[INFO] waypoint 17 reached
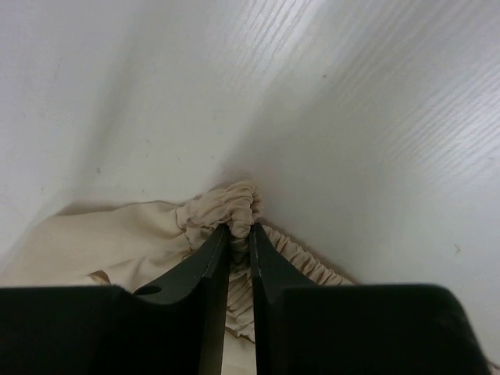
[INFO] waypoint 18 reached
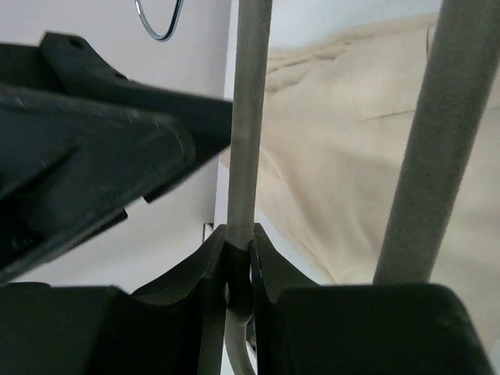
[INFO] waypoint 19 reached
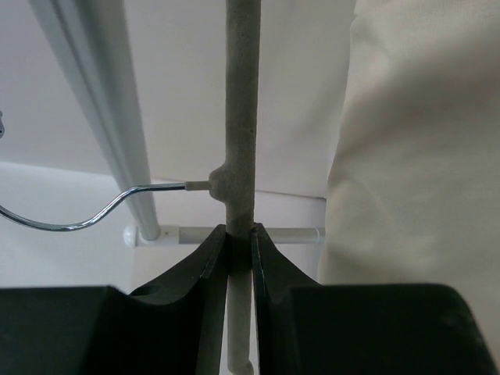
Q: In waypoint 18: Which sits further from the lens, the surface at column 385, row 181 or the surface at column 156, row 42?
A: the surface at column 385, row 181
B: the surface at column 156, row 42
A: B
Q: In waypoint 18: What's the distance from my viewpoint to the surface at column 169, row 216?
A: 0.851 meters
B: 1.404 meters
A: A
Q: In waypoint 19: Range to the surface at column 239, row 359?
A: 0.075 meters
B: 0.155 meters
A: B
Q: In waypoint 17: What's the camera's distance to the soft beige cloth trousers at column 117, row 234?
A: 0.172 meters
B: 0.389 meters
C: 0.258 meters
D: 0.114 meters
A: A
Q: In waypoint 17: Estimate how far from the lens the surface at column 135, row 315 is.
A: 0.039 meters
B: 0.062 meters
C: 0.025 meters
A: A
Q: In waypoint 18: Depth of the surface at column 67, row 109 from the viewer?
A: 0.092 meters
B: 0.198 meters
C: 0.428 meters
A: A
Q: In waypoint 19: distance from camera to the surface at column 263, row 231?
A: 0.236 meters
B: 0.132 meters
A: B
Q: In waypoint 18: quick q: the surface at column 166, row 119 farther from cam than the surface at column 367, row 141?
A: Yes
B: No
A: B
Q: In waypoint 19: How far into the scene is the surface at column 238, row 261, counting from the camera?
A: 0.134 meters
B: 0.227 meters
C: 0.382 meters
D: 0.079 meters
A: A
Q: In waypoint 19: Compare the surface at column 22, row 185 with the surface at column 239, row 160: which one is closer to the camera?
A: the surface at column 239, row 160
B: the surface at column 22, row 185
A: A
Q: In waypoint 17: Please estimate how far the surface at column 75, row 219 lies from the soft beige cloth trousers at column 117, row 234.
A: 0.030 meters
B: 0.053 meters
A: A
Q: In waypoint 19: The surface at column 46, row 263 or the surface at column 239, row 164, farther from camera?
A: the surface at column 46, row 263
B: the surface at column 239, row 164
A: A
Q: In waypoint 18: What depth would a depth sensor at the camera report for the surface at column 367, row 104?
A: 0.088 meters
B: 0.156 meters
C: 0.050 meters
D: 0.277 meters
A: D
